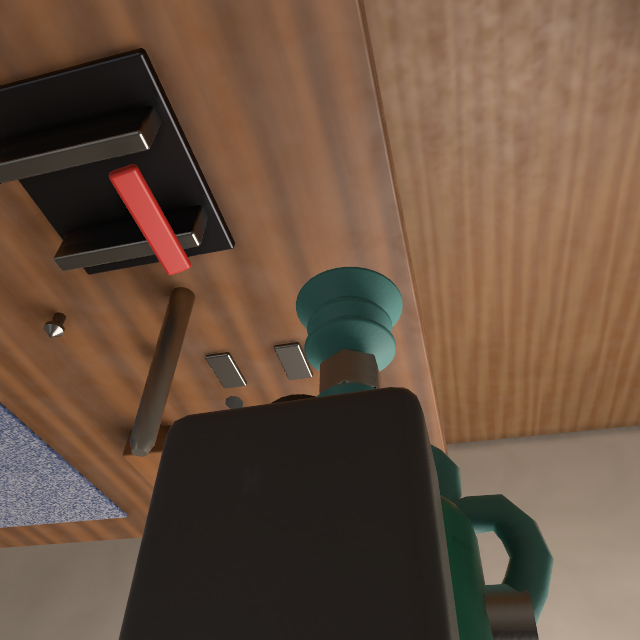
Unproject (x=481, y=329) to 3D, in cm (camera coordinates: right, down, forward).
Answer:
(47.4, 2.8, 169.5)

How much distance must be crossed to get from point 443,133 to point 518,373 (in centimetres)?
90.5

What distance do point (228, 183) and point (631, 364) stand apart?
169.2 cm

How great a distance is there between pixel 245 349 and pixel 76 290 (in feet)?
0.596

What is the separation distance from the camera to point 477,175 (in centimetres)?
131.6

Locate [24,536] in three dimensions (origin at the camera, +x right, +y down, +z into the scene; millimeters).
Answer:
(-534, 392, 1044)

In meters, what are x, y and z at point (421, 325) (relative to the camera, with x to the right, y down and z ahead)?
(0.105, 0.006, 0.596)

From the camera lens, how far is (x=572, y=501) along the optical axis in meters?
1.912

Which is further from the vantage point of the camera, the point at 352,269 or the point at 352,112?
the point at 352,112

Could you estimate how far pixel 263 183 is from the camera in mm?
475

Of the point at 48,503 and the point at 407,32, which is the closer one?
the point at 48,503

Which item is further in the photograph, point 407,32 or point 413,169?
point 413,169

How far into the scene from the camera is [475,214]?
1395 mm

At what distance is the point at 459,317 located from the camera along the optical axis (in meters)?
1.661

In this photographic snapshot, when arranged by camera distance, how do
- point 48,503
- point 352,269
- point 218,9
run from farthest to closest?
point 48,503
point 218,9
point 352,269

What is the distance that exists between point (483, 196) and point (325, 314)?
1.322 m

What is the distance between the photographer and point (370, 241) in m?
0.516

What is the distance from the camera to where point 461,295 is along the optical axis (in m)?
1.596

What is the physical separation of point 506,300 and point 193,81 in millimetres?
1342

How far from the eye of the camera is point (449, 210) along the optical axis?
4.558ft

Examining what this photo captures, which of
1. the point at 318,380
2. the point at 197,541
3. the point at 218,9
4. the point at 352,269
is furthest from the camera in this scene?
the point at 318,380

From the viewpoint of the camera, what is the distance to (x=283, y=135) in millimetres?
443

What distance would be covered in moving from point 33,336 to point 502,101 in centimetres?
100.0
